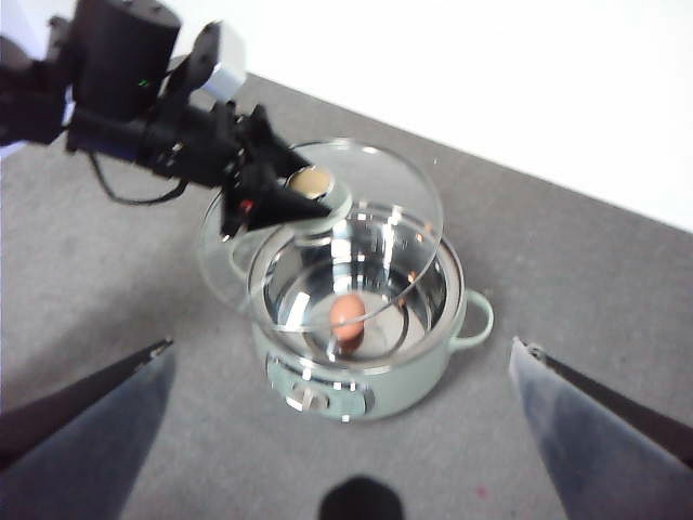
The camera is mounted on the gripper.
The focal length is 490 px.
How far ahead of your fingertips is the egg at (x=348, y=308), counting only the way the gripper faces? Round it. Close to 39 centimetres.
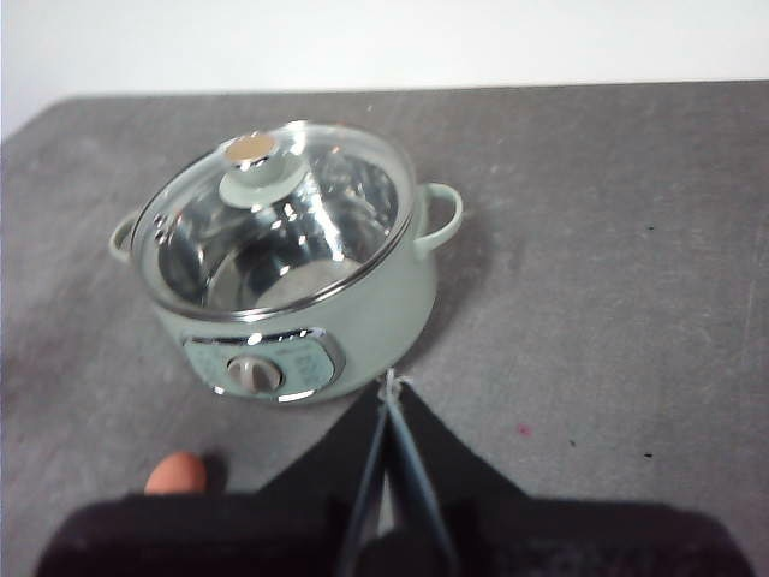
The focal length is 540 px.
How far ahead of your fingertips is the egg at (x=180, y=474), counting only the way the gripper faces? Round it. Close to 22 centimetres.
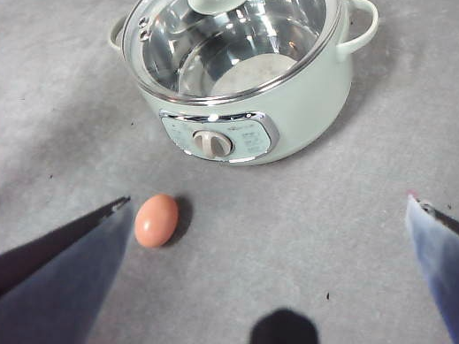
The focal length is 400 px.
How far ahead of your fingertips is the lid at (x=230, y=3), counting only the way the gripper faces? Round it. Close to 29 centimetres.
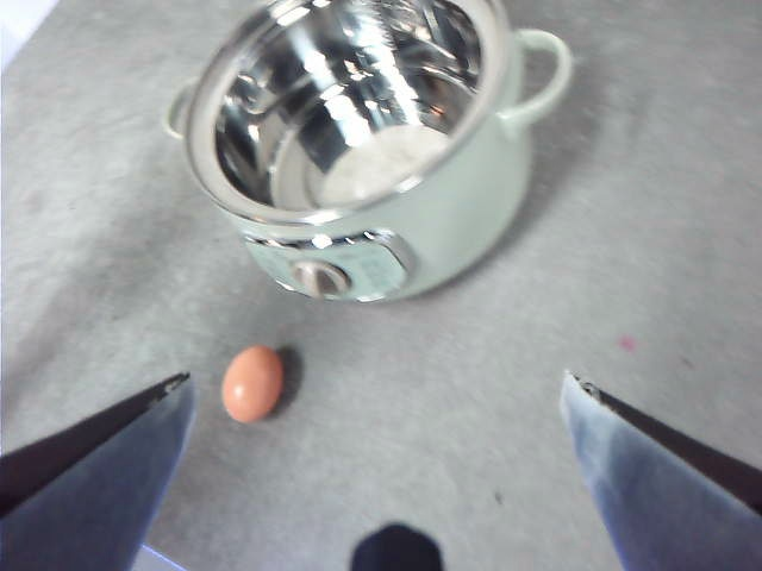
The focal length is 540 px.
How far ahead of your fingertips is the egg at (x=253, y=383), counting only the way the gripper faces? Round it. Close to 23 centimetres.
